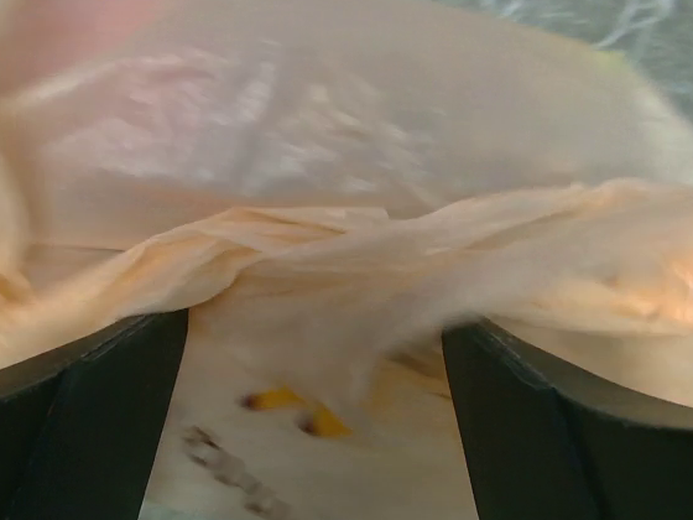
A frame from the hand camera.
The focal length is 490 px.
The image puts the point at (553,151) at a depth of 29.1 centimetres.
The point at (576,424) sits 7.0 centimetres from the camera.
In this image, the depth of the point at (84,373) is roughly 9.0 centimetres.
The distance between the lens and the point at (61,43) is 20.5 centimetres.
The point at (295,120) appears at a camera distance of 23.6 centimetres.
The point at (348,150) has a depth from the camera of 24.3 centimetres.
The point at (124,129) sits 21.1 centimetres from the camera.
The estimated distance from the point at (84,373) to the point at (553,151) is 27.9 centimetres.
